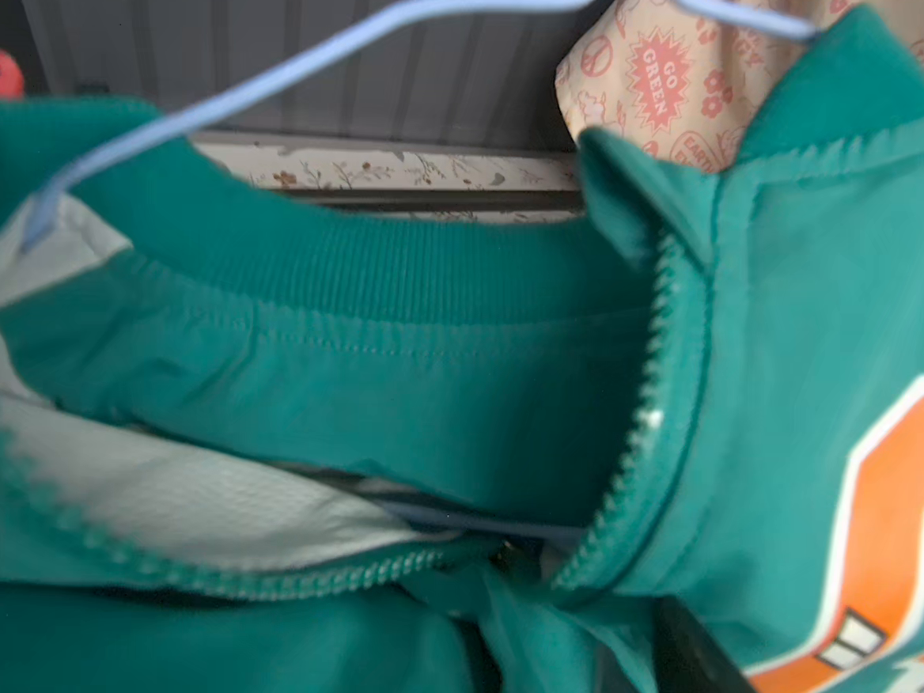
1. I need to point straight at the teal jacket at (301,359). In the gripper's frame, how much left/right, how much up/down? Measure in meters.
Go 0.041 meters to the left and 0.028 meters up.
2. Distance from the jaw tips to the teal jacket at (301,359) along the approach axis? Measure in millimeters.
40 millimeters from the fingertips.
